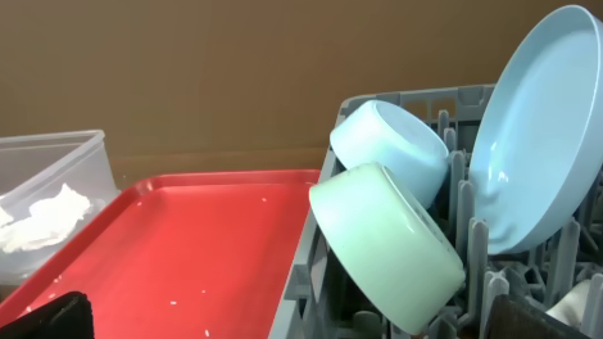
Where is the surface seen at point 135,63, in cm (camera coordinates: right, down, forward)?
(-26.8, -17.1, 65.7)

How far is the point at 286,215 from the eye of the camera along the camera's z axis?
482 mm

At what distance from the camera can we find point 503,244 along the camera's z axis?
30.1 cm

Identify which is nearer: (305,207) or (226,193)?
(305,207)

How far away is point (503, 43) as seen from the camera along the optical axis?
1.786 feet

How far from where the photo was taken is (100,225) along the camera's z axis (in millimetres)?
508

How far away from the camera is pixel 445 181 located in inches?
15.12

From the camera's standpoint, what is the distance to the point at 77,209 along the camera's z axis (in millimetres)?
494

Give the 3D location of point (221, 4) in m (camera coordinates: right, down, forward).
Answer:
(-0.116, -0.237, 0.590)

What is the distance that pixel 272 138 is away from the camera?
2.205 ft

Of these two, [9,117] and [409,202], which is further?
[9,117]

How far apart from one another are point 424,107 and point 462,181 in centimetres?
21.1

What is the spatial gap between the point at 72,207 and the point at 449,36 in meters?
0.523

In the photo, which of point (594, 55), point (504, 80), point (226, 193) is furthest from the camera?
point (226, 193)

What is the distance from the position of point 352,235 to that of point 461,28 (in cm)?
42.0

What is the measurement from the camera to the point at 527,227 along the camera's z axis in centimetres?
26.3

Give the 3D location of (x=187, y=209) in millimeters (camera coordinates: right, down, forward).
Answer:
(-145, 51, 526)

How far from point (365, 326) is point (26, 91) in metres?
0.728

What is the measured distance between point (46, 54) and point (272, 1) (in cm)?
40.5

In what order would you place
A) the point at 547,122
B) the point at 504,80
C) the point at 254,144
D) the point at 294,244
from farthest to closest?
the point at 254,144 → the point at 294,244 → the point at 504,80 → the point at 547,122

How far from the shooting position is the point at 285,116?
65.1 centimetres

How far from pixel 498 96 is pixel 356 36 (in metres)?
0.243

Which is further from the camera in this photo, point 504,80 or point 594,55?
point 504,80
